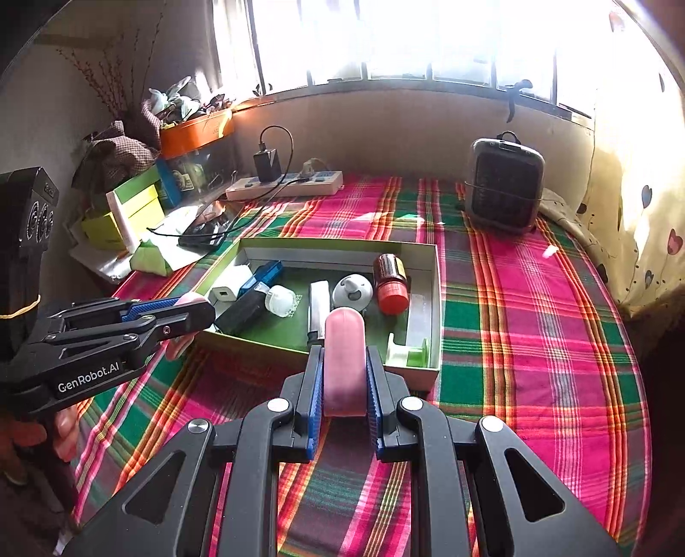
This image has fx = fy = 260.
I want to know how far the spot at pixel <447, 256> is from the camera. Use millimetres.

The spot at pixel <447, 256> sits about 305 mm away.

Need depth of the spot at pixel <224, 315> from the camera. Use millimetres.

Depth: 227 mm.

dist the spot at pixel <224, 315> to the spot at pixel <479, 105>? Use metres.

That's roughly 0.57 m.

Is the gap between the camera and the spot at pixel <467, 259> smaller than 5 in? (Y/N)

N

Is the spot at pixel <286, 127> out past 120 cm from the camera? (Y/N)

N

